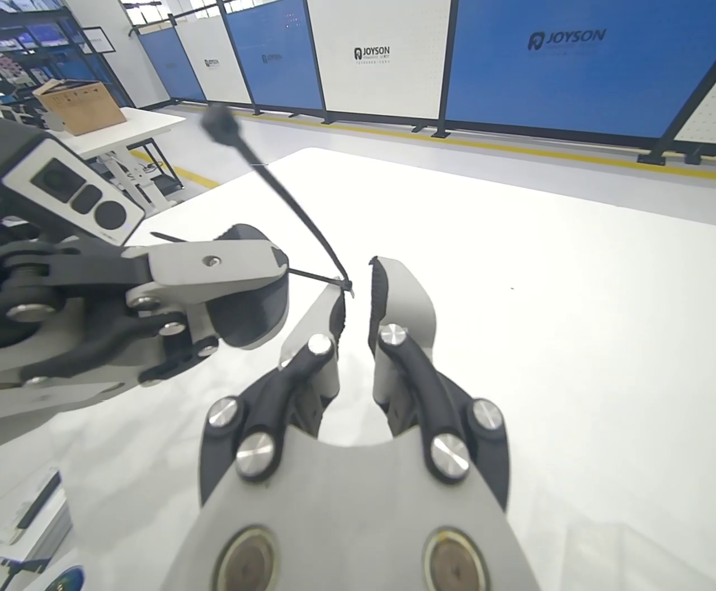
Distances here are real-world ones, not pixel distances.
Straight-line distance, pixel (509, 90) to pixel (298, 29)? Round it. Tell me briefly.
~1.8 meters
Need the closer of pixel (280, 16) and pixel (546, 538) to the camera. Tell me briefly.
I'd say pixel (546, 538).
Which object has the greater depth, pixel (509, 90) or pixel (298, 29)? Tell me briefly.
Pixel (298, 29) is further.
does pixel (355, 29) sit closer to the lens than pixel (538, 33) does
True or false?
False.
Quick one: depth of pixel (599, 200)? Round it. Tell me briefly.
Roughly 1.4 meters.
